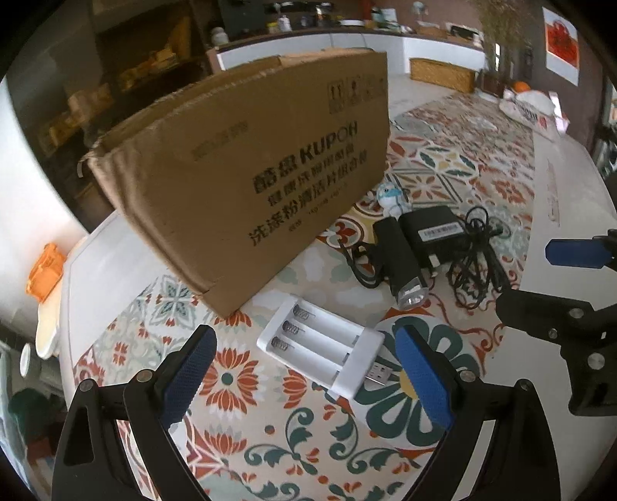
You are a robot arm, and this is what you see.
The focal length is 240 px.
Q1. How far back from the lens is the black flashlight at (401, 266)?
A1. 15.4 cm

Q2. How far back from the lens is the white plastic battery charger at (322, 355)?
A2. 14.8 cm

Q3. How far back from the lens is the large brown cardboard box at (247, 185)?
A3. 12.7 cm

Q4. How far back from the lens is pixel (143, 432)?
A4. 4.0 cm

